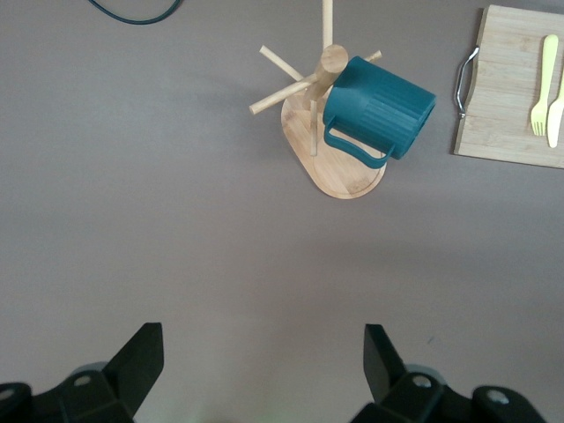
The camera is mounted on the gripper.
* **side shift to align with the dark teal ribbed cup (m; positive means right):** +0.11
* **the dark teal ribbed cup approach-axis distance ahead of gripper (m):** 0.19
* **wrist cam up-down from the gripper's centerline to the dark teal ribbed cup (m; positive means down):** -0.15
